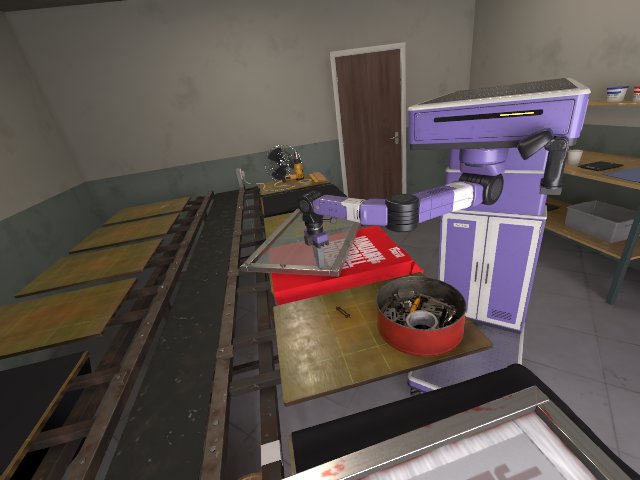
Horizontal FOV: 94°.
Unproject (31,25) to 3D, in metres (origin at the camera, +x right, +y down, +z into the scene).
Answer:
(-2.729, -2.029, 2.836)

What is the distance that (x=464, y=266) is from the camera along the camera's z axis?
5.903ft

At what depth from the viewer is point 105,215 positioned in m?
3.640

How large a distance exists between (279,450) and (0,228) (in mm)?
2866

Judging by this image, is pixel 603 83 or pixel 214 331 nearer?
pixel 214 331

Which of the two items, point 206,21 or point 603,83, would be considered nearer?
point 603,83

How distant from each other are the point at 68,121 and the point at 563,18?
4897 mm

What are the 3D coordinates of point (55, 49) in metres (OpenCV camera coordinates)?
(-2.593, -1.868, 2.939)

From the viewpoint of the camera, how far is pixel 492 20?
335.9 centimetres

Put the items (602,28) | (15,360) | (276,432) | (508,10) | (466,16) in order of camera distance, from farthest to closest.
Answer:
(466,16) > (508,10) > (602,28) > (15,360) > (276,432)

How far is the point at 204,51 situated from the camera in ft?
10.470

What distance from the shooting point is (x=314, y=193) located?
1091mm

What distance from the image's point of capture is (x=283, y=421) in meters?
1.711

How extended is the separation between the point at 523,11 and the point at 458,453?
13.152 ft

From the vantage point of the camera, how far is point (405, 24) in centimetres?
348.0

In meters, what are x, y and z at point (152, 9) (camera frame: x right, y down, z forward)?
(-1.658, -2.282, 2.968)

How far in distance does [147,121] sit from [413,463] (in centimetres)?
389.0

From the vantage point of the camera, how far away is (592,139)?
260.6 cm

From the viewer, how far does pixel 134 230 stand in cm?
208.3

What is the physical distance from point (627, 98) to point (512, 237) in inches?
73.61

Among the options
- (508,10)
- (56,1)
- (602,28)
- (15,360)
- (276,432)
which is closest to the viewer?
(276,432)

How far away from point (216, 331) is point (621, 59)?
3402 mm

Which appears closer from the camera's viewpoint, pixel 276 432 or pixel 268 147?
pixel 276 432
